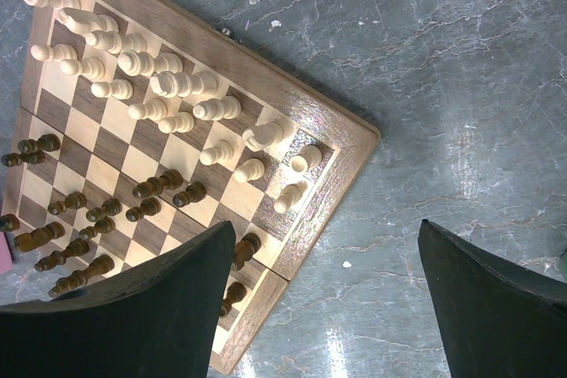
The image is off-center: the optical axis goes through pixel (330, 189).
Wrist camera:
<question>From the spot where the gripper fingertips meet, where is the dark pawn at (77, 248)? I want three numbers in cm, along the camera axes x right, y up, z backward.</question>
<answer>(-24.1, -3.9, -17.3)</answer>
